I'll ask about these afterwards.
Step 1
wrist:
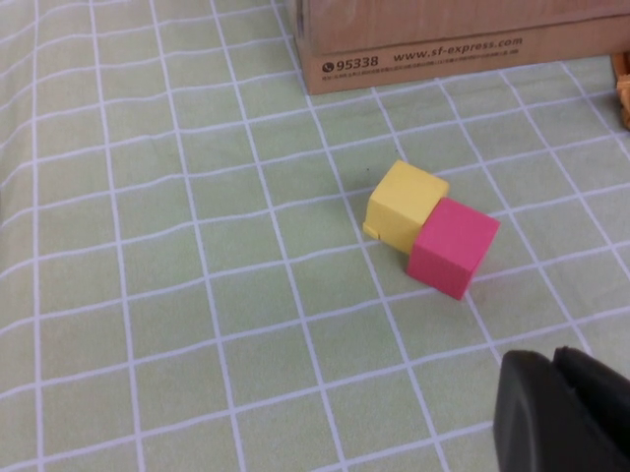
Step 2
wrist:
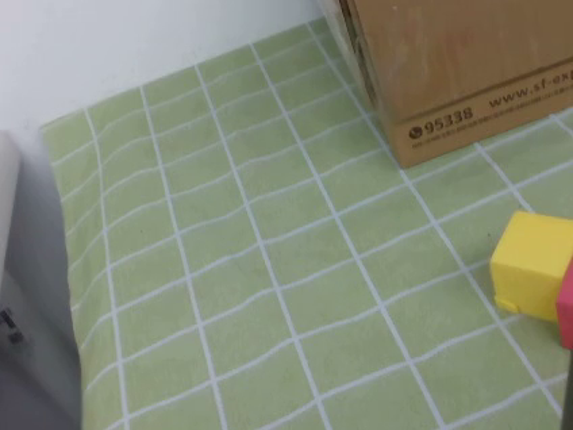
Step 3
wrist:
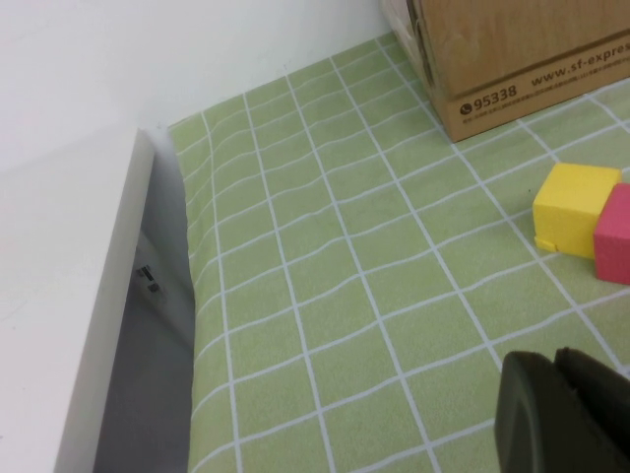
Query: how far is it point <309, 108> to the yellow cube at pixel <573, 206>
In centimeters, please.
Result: approximately 30.6 centimeters
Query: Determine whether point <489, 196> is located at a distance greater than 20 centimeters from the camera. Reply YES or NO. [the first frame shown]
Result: YES
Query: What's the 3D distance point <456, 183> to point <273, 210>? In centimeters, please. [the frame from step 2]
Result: approximately 11.6 centimeters
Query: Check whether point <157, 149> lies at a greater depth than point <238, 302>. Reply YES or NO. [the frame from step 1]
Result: YES
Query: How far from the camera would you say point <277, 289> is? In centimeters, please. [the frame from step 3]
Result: approximately 40.4 centimeters
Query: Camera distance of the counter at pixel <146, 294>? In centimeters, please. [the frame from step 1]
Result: approximately 35.1 centimeters
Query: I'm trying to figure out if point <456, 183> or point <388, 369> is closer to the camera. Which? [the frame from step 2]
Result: point <388, 369>
